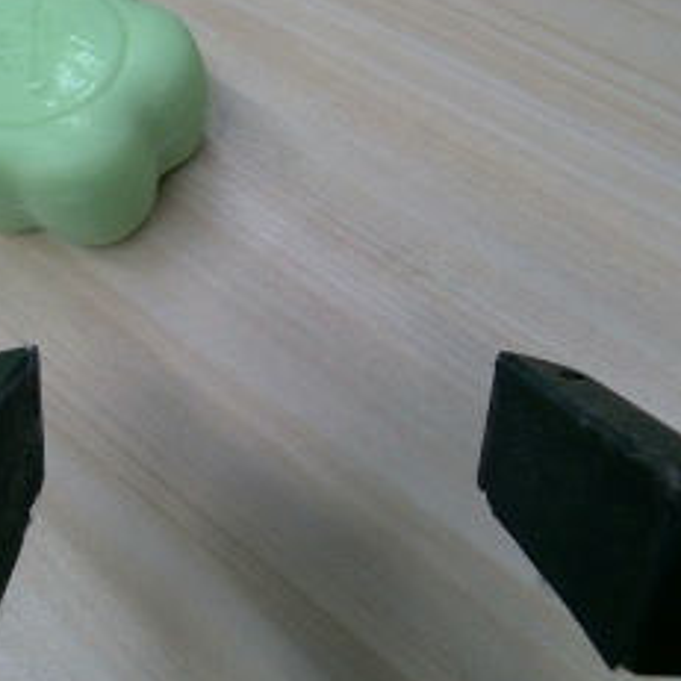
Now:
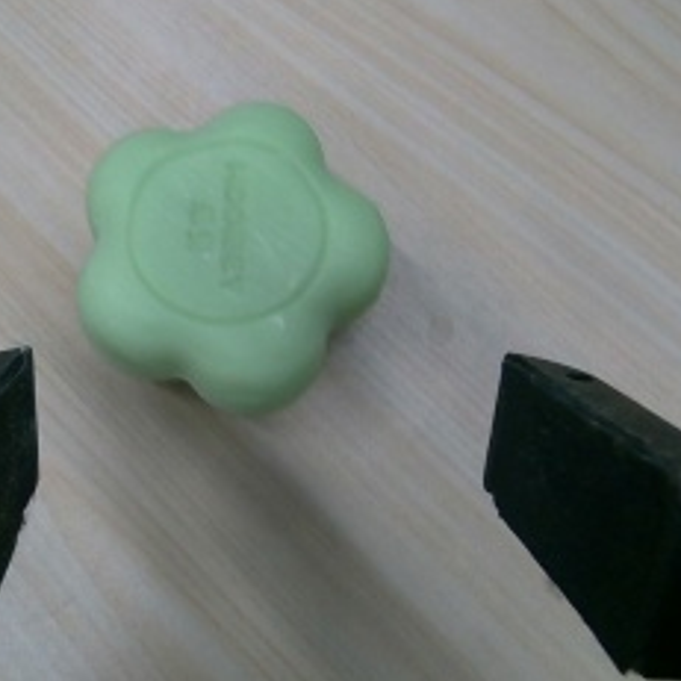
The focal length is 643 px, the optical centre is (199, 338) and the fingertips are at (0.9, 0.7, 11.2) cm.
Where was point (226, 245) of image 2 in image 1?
[32, 61]
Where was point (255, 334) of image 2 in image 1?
[62, 130]
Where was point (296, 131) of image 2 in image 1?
out of view
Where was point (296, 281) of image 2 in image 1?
[98, 81]
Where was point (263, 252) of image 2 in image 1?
[67, 61]
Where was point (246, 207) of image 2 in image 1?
[50, 28]
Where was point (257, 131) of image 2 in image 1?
out of view
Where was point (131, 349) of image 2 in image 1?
out of view
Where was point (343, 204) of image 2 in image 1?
[145, 18]
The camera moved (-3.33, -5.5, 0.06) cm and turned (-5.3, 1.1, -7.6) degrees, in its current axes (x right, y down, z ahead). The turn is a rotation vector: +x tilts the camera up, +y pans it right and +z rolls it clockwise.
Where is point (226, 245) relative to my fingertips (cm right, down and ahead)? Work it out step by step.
Match in image 1: (32, 61)
Lens distortion: small
Without the rotation = (32, 61) rotated by (5.3, -1.1, 7.6) degrees = (55, -36)
Shift in y = -36 - 245 = -281 px
Pixels from centre = -36 - 338 = -374 px
Depth = (focal length · move down - pixels from centre · move ahead) / shift = (643 · (-5.5) - (-374) · 0.06) / (-281) = (-3536.5 - (-22.44)) / (-281) = -3514.06 / (-281) = 12.5 cm
Right of the camera = (x - centre x) · depth / focal length = (226 - 199) · 12.5 / 643 = 0.5 cm
Down from the camera = (y - centre y) · depth / focal length = (245 - 338) · 12.5 / 643 = -1.8 cm
Offset = (right, down, depth) - fingertips = (0.5, -1.8, 12.5) - (0.9, 0.7, 11.2) = (-0.4, -2.5, 1.3) cm
Would the fingertips close on that exact spot? no
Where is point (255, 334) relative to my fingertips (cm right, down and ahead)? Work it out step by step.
Match in image 1: (62, 130)
Lens distortion: small
Without the rotation = (62, 130) rotated by (5.3, -1.1, 7.6) degrees = (78, 43)
Shift in y = 43 - 334 = -291 px
Pixels from centre = 43 - 338 = -295 px
Depth = (focal length · move down - pixels from centre · move ahead) / shift = (643 · (-5.5) - (-295) · 0.06) / (-291) = (-3536.5 - (-17.7)) / (-291) = -3518.8 / (-291) = 12.1 cm
Right of the camera = (x - centre x) · depth / focal length = (255 - 199) · 12.1 / 643 = 1.1 cm
Down from the camera = (y - centre y) · depth / focal length = (334 - 338) · 12.1 / 643 = -0.1 cm
Offset = (right, down, depth) - fingertips = (1.1, -0.1, 12.1) - (0.9, 0.7, 11.2) = (0.2, -0.8, 0.9) cm
Would the fingertips close on that exact spot? maybe
